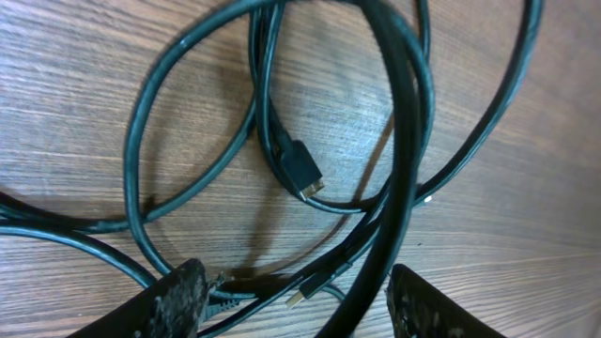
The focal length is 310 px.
**Question:** Could you work out the full three-part move from my fingertips to the plug seen at x=297, y=162 (inches)?
**Answer:** 0.0in to the left, then 0.4in up, then 2.6in forward

